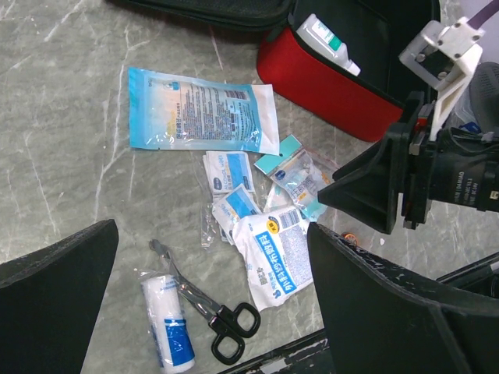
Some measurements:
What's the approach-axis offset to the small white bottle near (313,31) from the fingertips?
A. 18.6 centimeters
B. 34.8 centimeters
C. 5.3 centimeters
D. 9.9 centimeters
B. 34.8 centimeters
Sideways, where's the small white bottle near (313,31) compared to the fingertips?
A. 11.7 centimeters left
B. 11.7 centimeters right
B. 11.7 centimeters right
